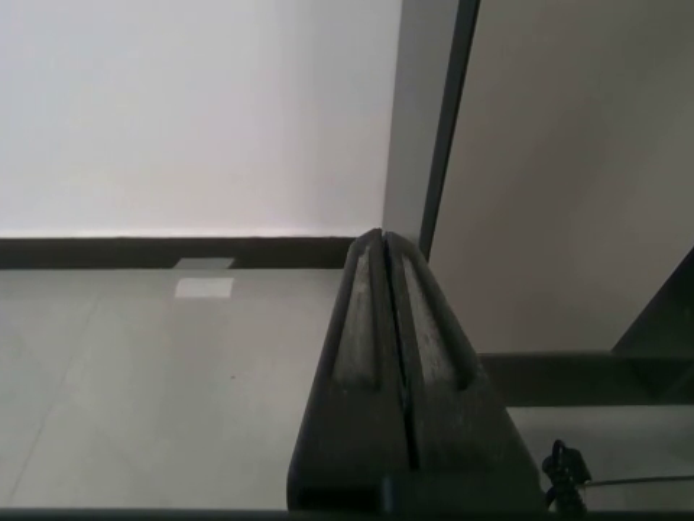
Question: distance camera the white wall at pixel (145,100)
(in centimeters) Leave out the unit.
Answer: 63

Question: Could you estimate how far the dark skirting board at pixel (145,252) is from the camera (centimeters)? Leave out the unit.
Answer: 84

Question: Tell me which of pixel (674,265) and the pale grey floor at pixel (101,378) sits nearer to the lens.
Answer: pixel (674,265)

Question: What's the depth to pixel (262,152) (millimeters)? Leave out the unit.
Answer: 710

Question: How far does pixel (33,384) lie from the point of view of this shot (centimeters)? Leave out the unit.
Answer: 72

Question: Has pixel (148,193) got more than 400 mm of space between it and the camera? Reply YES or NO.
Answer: YES

